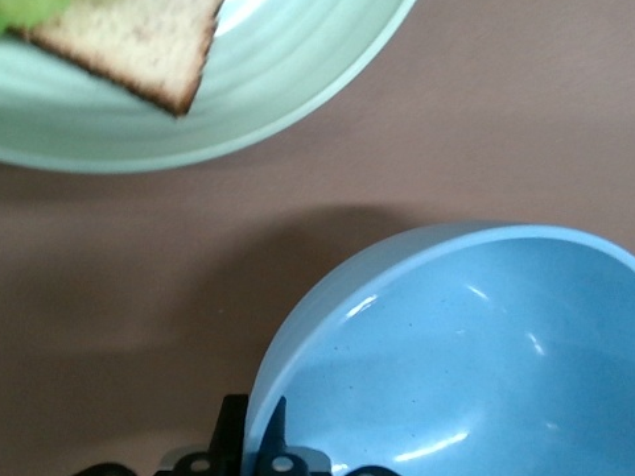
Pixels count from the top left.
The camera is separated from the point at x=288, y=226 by 0.187 meters.
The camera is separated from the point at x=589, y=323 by 0.169 meters.
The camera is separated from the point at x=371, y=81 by 0.182 meters.
